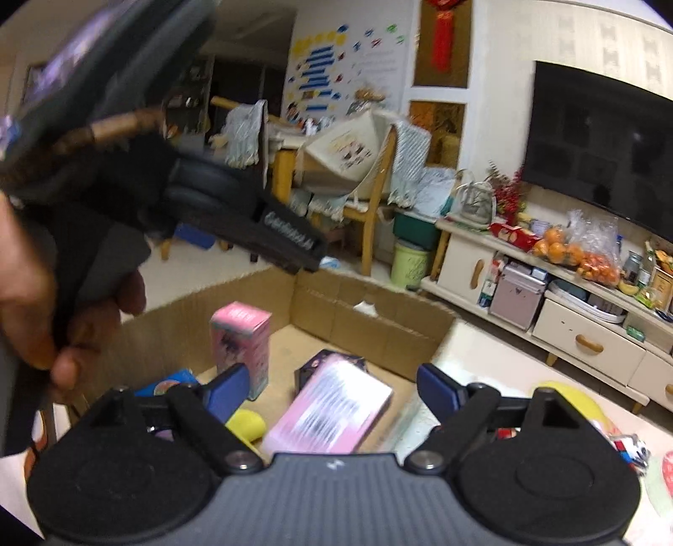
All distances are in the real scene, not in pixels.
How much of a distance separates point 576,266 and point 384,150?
988 millimetres

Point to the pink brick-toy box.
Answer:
[332, 410]

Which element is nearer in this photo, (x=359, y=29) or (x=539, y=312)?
(x=539, y=312)

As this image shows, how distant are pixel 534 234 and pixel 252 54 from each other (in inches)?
160.07

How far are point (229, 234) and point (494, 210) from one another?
143.6cm

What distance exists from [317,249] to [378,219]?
1742 mm

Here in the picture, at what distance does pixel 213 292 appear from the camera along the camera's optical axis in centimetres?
28.0

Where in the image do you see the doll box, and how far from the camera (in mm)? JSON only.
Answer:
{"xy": [241, 340], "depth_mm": 245}

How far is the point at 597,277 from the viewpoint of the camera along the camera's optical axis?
88.6 centimetres

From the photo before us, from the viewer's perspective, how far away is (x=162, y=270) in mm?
1481

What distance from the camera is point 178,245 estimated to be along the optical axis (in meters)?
1.821

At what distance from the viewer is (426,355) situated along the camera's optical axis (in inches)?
12.05

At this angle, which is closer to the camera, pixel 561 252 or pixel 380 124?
pixel 561 252

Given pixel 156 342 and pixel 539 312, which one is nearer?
pixel 156 342

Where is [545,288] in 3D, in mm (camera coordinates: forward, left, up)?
(1084, -860, 19)

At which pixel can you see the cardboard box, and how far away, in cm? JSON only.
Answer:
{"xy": [370, 324], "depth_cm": 33.5}

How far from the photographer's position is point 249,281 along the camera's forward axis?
0.319 meters

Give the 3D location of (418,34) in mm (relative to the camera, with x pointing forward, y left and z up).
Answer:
(1398, -507, 1615)

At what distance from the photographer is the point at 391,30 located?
1522 mm

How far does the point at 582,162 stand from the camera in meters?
0.996
